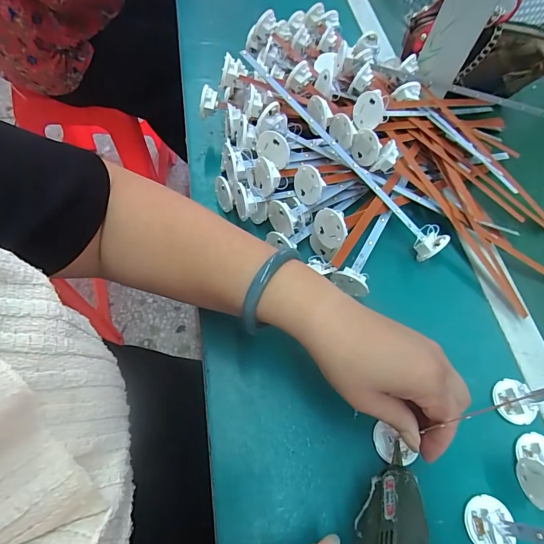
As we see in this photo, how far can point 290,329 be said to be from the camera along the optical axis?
256mm

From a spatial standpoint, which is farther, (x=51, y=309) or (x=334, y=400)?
(x=334, y=400)

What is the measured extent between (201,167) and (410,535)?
1.339ft

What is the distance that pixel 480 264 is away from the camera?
401 mm

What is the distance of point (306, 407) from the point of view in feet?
1.075

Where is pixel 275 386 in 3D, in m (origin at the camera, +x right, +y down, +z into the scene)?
(0.003, 0.103, 0.333)

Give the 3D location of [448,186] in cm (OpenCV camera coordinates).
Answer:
(21.4, -10.4, 44.7)

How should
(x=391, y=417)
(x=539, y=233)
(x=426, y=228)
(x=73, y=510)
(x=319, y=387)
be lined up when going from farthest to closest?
(x=539, y=233) → (x=426, y=228) → (x=319, y=387) → (x=391, y=417) → (x=73, y=510)

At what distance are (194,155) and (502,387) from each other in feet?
1.360

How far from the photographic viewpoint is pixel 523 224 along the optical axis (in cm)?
44.9

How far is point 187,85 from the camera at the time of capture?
1.694 ft

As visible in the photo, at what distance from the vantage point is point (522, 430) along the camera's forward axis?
32.5cm

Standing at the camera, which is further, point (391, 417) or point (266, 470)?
point (266, 470)

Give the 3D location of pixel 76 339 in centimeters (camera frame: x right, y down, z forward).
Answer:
(-11.1, 3.9, 21.0)

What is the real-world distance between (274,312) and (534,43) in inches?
18.95

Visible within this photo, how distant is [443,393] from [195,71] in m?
0.515

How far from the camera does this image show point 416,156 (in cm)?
44.4

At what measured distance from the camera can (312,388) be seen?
33.5 cm

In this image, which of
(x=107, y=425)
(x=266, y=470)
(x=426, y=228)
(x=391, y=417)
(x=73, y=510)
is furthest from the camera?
(x=426, y=228)

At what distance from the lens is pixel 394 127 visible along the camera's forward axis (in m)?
0.428

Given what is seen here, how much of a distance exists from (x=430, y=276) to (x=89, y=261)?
12.99 inches

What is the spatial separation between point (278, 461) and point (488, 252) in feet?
1.018

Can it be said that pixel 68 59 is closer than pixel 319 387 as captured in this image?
No
